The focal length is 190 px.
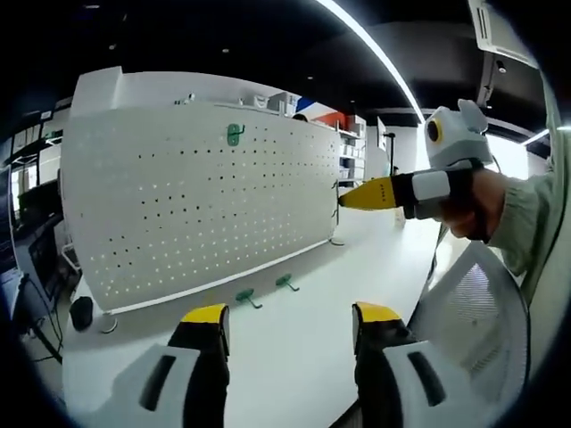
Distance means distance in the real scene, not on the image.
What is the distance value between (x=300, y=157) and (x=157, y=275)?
0.425m

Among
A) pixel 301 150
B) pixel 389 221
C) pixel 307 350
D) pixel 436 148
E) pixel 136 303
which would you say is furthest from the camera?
pixel 389 221

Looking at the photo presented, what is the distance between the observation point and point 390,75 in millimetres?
2315

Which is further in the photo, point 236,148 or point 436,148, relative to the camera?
point 236,148

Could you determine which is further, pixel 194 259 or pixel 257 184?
pixel 257 184

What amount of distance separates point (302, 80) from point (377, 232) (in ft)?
11.089

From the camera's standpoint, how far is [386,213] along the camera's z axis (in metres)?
1.044

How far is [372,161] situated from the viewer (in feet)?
15.795

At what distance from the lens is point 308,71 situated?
2.527 m

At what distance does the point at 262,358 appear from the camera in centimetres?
21.7

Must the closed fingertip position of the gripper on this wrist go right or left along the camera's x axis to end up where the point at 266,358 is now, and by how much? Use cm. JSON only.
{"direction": "left", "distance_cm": 3.0}

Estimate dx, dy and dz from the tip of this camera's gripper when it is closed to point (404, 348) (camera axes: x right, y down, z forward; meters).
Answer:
(0.053, 0.006, -0.069)

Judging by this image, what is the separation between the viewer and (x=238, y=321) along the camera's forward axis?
0.938 ft

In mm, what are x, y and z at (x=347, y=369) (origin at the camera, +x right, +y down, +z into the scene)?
(83, 214, 193)

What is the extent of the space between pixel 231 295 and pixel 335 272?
0.256m

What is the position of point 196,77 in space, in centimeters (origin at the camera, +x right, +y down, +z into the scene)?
(-140.8, -215.2, 202.4)

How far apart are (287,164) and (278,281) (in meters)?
0.272

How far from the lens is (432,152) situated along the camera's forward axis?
0.157m

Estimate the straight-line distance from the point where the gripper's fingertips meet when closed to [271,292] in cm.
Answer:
27.2

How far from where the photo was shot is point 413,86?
93.97 inches

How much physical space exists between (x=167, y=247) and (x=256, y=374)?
0.261 meters

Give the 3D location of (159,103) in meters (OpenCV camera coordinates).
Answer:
(-1.813, -1.597, 1.808)

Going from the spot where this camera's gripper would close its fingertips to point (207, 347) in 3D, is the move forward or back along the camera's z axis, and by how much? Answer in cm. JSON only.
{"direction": "back", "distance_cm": 6.4}

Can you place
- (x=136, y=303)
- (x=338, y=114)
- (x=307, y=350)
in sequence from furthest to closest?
(x=338, y=114) > (x=136, y=303) > (x=307, y=350)

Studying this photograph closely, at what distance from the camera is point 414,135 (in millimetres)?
4170

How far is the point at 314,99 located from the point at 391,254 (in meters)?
4.203

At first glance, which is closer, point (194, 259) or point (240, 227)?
point (194, 259)
